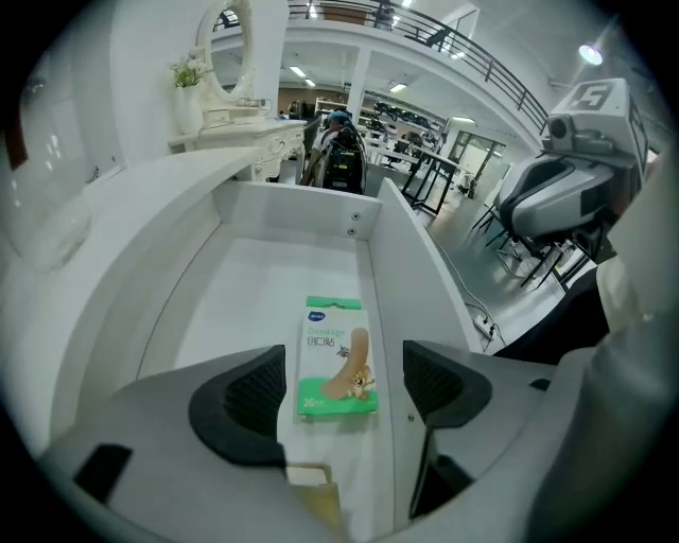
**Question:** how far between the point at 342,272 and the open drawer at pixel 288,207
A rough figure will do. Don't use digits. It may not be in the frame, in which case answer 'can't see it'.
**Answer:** One hundred thirty-seven millimetres

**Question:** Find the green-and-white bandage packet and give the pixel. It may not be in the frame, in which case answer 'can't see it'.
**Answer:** 337,360

